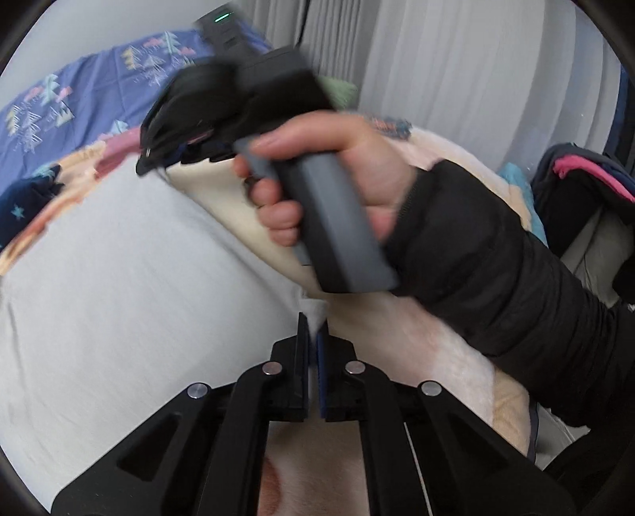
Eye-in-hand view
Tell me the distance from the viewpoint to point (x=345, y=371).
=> 0.080 m.
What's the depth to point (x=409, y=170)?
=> 0.129 m.
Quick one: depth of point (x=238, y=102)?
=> 0.115 m.
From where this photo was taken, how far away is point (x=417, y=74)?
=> 0.701 m.
